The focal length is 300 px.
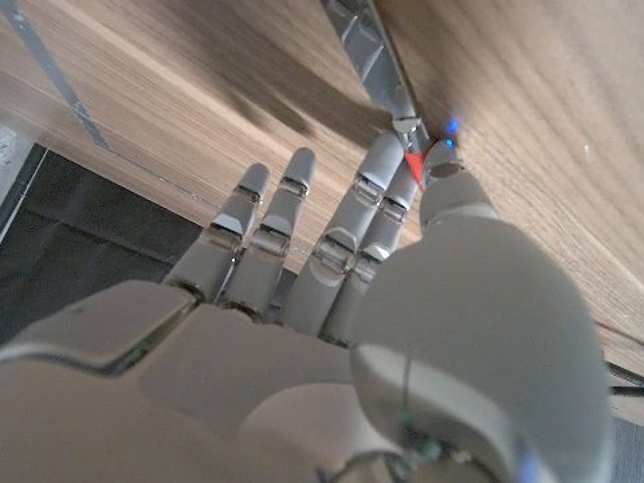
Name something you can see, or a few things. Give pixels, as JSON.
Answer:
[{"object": "grey blade", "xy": [369, 57]}]

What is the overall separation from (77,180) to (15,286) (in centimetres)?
20.9

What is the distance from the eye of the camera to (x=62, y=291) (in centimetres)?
57.3

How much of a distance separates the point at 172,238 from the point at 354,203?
0.639m

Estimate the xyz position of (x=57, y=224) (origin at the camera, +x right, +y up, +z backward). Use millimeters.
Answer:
(-509, 29, -578)

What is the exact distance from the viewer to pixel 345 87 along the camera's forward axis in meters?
0.124

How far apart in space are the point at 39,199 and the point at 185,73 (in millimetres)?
618

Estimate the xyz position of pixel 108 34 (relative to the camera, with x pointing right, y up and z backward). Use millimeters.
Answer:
(-112, 100, -161)

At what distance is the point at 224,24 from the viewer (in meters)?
0.120

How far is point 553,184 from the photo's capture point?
0.393ft

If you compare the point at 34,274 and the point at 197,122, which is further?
the point at 34,274

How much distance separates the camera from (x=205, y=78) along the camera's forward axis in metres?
0.158

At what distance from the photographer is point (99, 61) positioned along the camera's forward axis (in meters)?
0.188

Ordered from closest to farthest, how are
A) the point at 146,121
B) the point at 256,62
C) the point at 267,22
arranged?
the point at 267,22 → the point at 256,62 → the point at 146,121

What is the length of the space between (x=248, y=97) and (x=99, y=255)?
610 millimetres

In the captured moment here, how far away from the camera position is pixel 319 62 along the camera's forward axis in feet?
0.384

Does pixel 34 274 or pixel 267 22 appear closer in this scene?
pixel 267 22

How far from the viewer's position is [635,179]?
0.336 feet
